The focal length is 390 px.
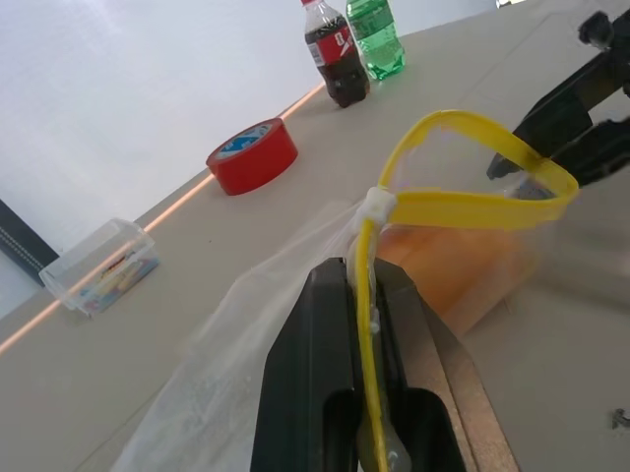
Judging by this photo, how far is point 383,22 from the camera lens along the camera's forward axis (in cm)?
51.9

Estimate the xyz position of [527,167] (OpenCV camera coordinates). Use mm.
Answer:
(98, -33, 176)

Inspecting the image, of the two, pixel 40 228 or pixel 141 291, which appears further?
pixel 40 228

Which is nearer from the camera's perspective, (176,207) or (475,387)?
(475,387)

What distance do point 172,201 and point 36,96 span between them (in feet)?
1.052

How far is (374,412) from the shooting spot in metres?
0.062

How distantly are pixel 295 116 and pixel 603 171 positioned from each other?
524 mm

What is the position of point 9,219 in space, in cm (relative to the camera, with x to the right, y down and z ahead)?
(-52.5, -3.4, 65.7)

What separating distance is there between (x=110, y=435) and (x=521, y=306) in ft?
0.779

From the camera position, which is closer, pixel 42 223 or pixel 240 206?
pixel 240 206

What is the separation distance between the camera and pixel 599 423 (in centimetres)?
11.8

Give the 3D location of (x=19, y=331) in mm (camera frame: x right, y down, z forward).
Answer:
(-343, 108, 444)

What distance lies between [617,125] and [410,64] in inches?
17.74

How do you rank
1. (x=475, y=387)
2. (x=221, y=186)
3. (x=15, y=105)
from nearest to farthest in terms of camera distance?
1. (x=475, y=387)
2. (x=221, y=186)
3. (x=15, y=105)

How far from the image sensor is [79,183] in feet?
2.354

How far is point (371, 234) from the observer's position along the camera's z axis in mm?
80

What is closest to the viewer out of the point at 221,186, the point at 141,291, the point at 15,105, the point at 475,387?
the point at 475,387

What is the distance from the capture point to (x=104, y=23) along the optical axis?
2.130 ft

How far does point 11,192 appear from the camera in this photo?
2.179ft

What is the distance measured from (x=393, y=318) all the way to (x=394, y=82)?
1.730ft

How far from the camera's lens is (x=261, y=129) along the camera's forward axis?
1.626 feet

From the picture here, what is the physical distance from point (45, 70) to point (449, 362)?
0.797 m

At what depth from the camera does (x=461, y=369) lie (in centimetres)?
6.3
